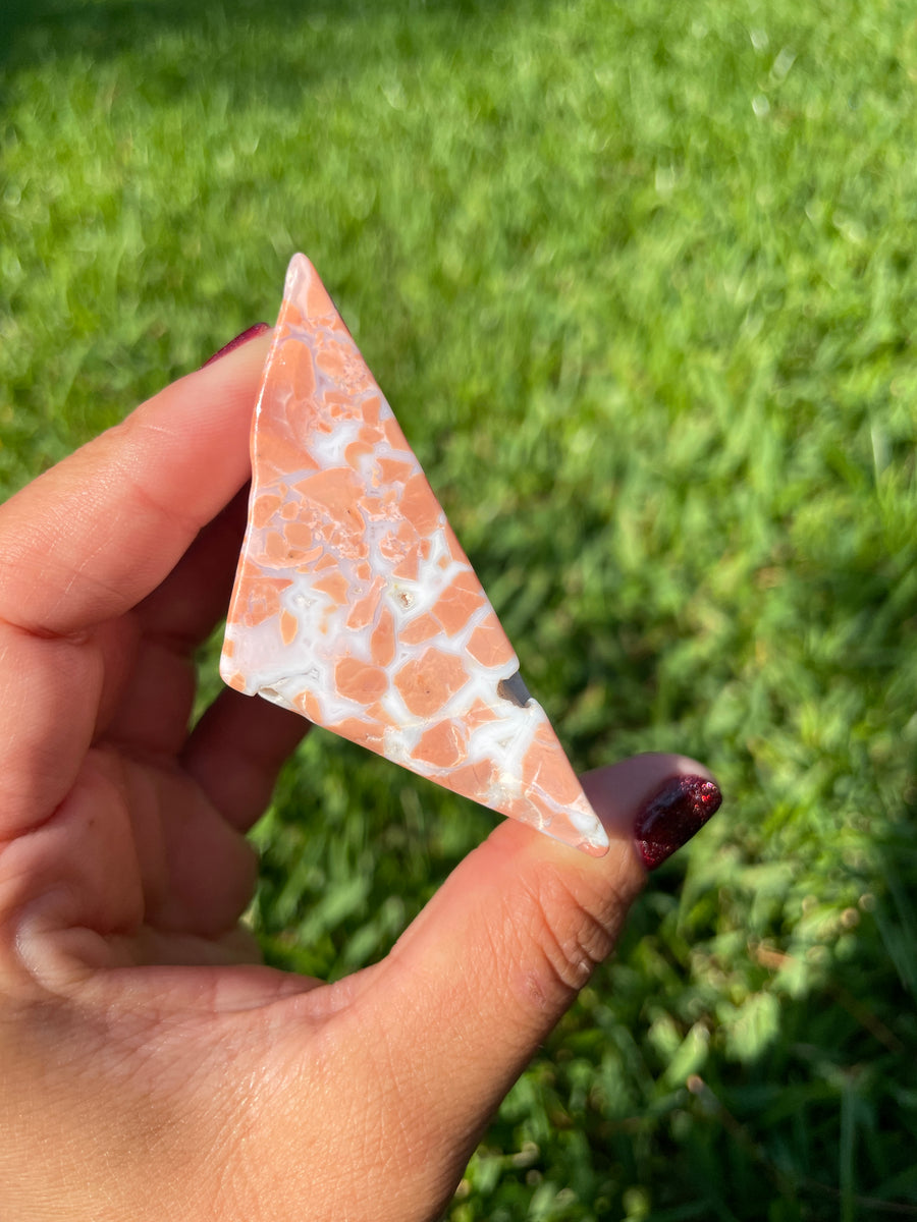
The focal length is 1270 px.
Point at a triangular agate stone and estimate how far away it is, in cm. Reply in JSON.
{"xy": [377, 592], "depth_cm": 14.3}
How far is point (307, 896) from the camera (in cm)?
19.5
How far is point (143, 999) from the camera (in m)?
0.137
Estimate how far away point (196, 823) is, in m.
0.180
